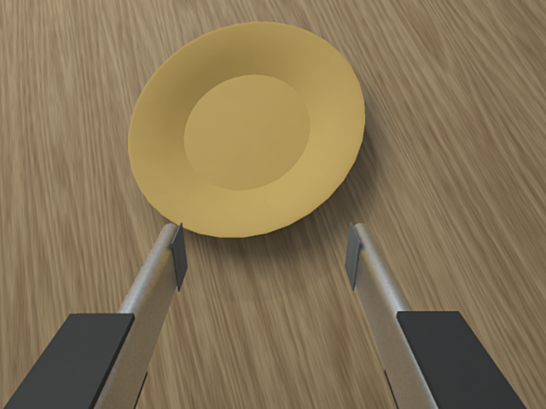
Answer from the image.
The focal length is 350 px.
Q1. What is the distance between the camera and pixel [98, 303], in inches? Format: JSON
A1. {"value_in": 9.6}

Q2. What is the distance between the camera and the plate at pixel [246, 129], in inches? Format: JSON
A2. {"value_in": 10.3}

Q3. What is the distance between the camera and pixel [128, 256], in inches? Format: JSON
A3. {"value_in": 9.9}

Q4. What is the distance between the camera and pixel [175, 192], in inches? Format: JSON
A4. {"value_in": 9.7}

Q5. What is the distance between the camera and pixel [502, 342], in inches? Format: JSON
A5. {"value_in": 7.7}

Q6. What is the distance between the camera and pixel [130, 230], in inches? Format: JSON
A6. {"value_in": 10.1}

